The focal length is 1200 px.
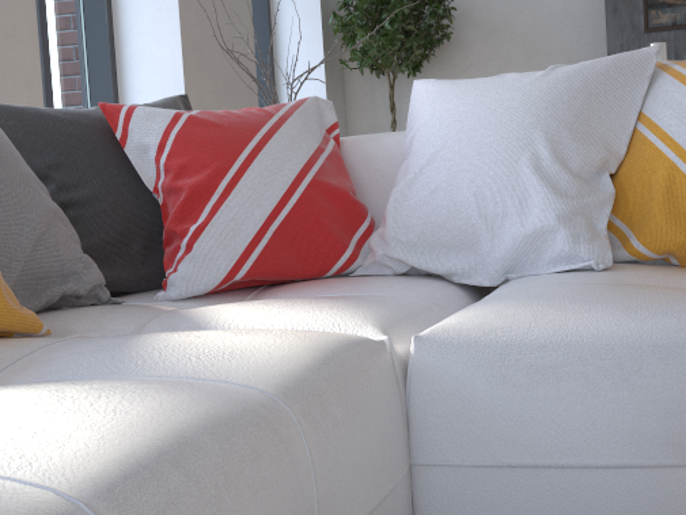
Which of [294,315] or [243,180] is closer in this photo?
[294,315]

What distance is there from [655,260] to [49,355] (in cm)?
116

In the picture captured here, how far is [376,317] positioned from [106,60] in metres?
4.17

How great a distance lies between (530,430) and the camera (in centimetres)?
157

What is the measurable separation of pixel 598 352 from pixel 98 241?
110cm

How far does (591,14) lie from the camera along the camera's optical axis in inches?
304

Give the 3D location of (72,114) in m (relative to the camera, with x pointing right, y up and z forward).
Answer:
(-0.55, 0.29, 2.43)

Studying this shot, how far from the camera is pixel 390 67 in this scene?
24.6ft

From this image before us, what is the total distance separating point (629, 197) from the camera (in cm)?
217

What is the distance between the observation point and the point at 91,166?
2358 millimetres

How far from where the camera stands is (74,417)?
3.29 ft

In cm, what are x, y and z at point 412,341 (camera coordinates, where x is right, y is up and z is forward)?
(9, -11, 163)

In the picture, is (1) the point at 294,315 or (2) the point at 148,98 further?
(2) the point at 148,98

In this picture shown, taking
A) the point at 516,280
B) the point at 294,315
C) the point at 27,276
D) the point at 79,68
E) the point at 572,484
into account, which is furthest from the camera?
the point at 79,68

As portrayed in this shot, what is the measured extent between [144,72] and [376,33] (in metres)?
2.57

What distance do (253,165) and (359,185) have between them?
32 centimetres

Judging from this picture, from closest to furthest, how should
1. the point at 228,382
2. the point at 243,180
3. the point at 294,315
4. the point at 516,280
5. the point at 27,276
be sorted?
1. the point at 228,382
2. the point at 294,315
3. the point at 27,276
4. the point at 516,280
5. the point at 243,180

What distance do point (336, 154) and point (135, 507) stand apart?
166 cm

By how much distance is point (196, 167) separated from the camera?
2.29 m

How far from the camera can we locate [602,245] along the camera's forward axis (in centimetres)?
210

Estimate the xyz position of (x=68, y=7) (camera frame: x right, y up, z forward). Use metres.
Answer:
(-1.26, 1.15, 5.50)

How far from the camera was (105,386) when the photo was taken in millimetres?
1161

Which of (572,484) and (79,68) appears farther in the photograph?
(79,68)
